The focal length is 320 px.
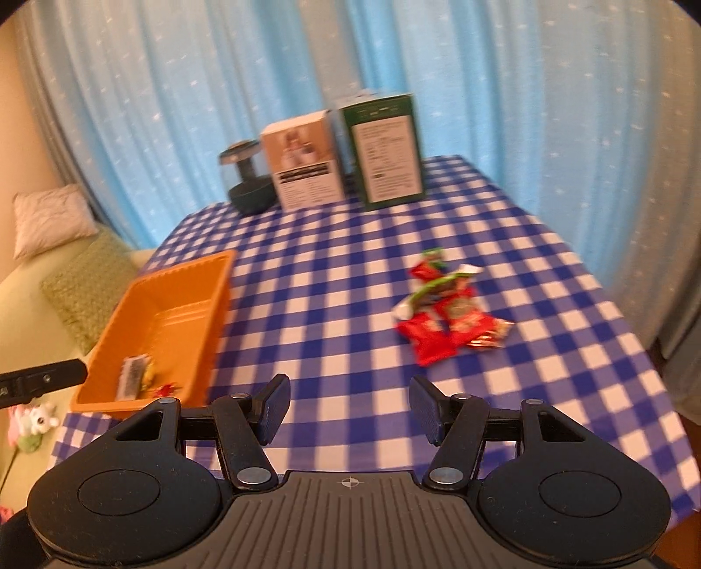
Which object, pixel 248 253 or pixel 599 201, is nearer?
pixel 248 253

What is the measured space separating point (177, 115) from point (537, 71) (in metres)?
1.10

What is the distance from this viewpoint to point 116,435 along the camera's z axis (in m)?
0.06

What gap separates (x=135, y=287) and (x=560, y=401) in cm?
61.8

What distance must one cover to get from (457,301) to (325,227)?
322mm

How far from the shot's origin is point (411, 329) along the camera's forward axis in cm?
33.7

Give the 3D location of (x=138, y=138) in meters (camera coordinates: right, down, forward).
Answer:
(-0.828, -0.649, 0.972)

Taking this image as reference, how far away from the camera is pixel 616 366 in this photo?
0.25m

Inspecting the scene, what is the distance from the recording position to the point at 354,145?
51.8 cm

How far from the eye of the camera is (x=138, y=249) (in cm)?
137.3

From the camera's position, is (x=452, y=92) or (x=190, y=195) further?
(x=190, y=195)

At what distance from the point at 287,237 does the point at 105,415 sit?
1.439ft

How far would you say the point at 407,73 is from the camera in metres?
0.65

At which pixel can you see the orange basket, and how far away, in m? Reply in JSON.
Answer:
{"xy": [184, 315], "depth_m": 0.485}

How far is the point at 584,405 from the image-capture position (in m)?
0.24

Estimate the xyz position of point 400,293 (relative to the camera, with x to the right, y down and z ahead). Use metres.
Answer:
(0.065, -0.013, 0.418)

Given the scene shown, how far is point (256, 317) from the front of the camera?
44.5cm
